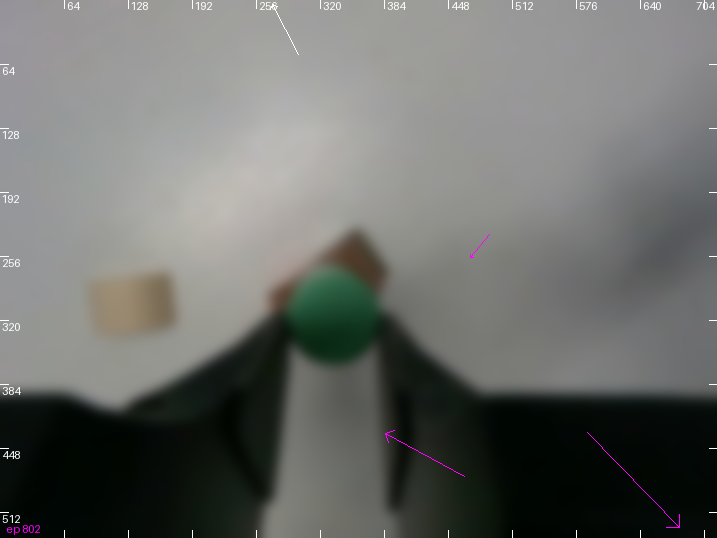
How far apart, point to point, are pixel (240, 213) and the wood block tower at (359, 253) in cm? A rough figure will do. 8
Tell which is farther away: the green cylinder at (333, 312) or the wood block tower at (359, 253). wood block tower
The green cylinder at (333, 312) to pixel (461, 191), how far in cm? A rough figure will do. 15
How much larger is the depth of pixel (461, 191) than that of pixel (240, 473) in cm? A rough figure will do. 17
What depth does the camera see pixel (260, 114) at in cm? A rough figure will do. 24
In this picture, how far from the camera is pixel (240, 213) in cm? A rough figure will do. 25
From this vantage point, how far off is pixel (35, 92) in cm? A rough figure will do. 23
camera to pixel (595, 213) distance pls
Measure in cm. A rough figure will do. 27
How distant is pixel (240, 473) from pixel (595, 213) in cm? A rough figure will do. 26
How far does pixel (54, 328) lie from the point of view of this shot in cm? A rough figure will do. 24
